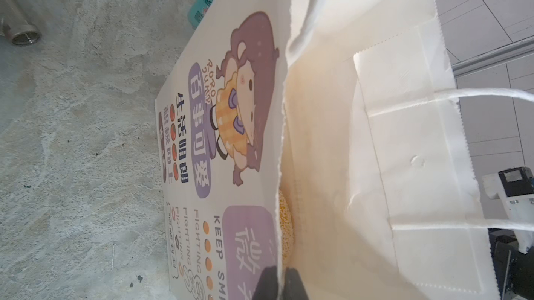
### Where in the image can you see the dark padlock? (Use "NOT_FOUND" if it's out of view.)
NOT_FOUND

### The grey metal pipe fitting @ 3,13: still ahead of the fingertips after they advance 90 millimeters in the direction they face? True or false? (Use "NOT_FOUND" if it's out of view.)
true

